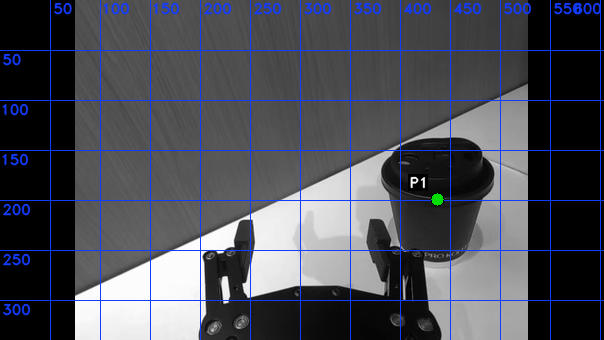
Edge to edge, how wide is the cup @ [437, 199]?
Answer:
81 mm
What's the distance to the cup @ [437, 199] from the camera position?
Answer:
204 mm
